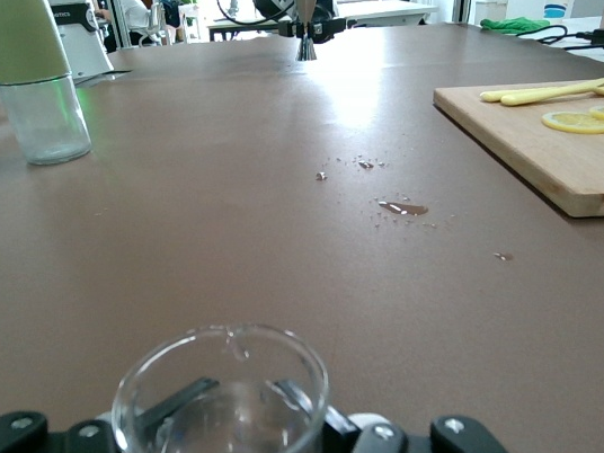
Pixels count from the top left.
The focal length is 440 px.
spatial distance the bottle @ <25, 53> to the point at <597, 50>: 97.0 cm
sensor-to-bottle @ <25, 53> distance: 40.0 cm
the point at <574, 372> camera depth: 17.9 cm
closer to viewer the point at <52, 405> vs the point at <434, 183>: the point at <52, 405>
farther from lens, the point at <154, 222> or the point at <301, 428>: the point at <154, 222>
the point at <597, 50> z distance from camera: 86.5 cm
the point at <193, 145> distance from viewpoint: 47.2 cm
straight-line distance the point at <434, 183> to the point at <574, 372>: 19.5 cm
